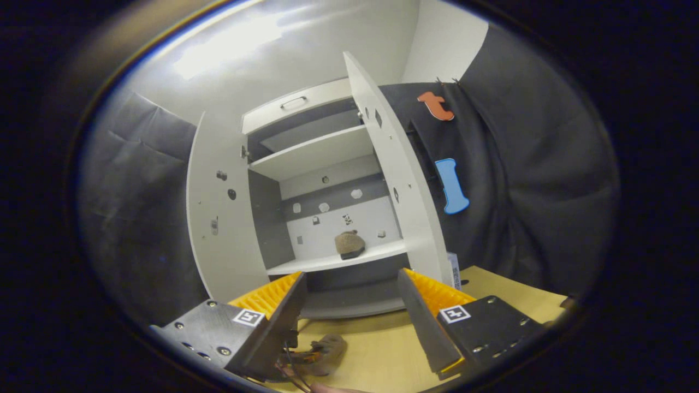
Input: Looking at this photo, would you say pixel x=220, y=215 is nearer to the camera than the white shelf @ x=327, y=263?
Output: Yep
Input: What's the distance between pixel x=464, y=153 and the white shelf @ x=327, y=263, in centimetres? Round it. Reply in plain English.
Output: As the crow flies, pixel x=464, y=153 to the white shelf @ x=327, y=263 is 90 centimetres.
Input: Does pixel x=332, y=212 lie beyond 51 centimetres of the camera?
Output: Yep
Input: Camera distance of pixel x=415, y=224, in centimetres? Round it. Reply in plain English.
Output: Looking through the camera, pixel x=415, y=224 is about 30 centimetres away.
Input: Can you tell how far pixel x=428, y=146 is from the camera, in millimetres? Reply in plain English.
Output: Looking through the camera, pixel x=428, y=146 is about 804 millimetres away.
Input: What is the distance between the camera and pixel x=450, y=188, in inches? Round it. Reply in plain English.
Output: From the viewpoint of this photo, pixel x=450, y=188 is 30 inches away.
